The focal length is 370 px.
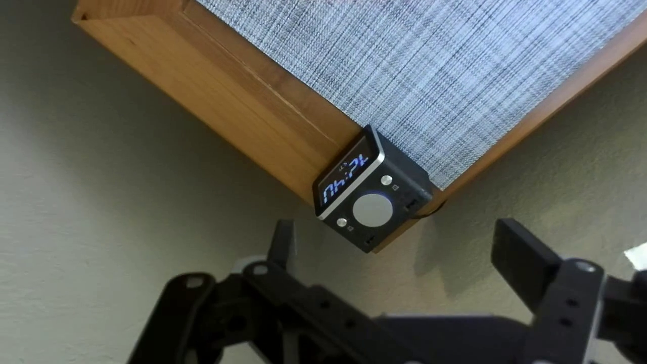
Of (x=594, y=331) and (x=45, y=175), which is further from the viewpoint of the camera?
(x=45, y=175)

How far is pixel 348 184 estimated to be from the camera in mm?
356

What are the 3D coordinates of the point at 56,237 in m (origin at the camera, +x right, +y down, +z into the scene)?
(-0.338, 0.068, 0.466)

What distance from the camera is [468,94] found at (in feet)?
1.20

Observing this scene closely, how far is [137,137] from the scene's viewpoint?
64.7cm

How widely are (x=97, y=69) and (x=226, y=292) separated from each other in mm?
727

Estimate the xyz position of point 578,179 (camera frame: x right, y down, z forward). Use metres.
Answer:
(0.272, -0.005, 0.400)

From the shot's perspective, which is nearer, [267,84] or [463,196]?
[267,84]

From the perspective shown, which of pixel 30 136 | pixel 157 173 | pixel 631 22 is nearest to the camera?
pixel 631 22

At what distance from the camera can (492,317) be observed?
97 mm

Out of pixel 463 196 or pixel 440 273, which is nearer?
pixel 440 273

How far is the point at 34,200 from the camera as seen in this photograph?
0.47 meters

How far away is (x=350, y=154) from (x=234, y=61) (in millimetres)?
150

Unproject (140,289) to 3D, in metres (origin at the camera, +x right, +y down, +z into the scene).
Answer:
(-0.249, 0.143, 0.500)

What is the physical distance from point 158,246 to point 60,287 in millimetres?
134

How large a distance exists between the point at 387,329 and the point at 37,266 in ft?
1.64

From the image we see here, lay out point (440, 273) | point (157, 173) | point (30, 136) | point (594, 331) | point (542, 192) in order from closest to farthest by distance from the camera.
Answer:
point (594, 331) → point (542, 192) → point (440, 273) → point (30, 136) → point (157, 173)

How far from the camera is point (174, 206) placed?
0.62m

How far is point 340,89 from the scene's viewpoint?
1.232ft

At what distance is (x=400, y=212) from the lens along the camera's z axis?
0.36 meters

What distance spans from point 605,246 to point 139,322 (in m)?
0.53

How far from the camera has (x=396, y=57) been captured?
0.35m

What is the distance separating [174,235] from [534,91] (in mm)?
522
